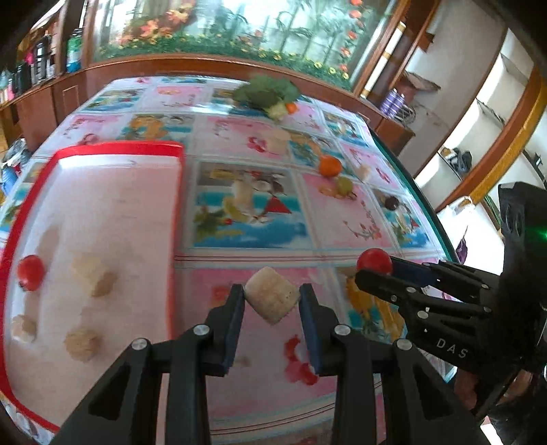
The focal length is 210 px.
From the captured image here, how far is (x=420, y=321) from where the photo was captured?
0.085 metres

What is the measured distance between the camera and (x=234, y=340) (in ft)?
0.270

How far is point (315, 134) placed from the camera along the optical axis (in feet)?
1.322

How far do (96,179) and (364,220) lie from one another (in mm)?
360

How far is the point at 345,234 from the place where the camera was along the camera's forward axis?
0.826ft

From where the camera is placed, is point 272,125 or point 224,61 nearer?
point 272,125

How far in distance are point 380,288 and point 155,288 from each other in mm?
174

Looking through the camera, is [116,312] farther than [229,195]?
No

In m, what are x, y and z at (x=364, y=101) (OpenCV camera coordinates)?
(0.674, -0.961, 1.169)

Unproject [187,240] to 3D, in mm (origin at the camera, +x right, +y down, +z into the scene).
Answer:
(-77, 5, 182)

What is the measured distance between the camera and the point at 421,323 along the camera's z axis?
0.275ft

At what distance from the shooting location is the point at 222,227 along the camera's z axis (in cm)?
20.2

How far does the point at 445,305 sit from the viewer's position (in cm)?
9.1

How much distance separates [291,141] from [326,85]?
3.579 ft

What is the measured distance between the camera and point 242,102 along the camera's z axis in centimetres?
40.1

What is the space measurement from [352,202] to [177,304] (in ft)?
0.873

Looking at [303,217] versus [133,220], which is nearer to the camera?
[133,220]

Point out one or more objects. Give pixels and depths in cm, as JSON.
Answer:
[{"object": "fruit-print tablecloth", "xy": [342, 219], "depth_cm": 26.6}, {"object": "red tray", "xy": [120, 149], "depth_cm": 19.1}, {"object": "pale beige chunk", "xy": [272, 298], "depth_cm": 11.0}]
